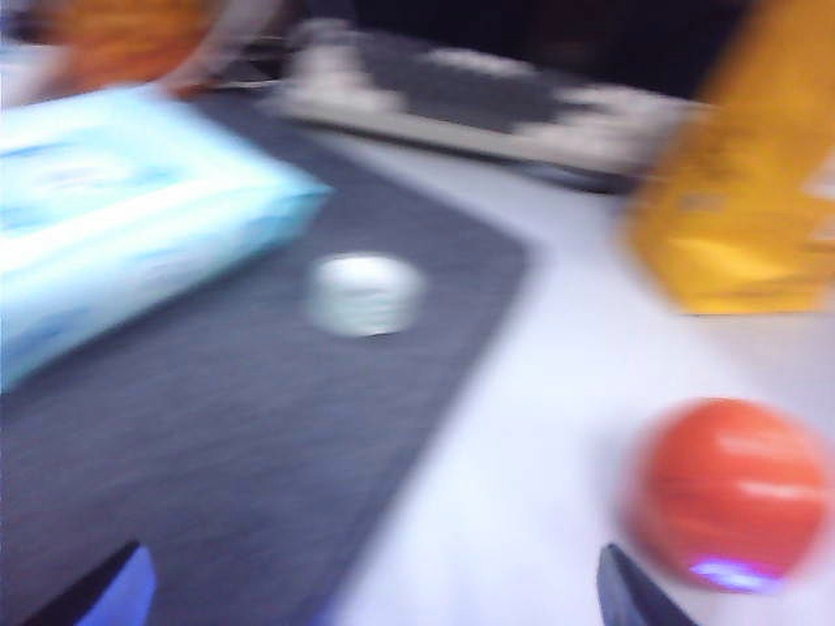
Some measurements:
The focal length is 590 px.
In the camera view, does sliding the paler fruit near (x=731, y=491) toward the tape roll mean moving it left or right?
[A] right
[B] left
B
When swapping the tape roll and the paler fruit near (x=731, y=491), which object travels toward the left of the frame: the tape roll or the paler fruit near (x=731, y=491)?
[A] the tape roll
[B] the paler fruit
B
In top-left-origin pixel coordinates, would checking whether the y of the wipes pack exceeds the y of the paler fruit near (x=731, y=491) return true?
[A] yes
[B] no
B
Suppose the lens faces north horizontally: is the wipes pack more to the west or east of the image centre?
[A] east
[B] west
B
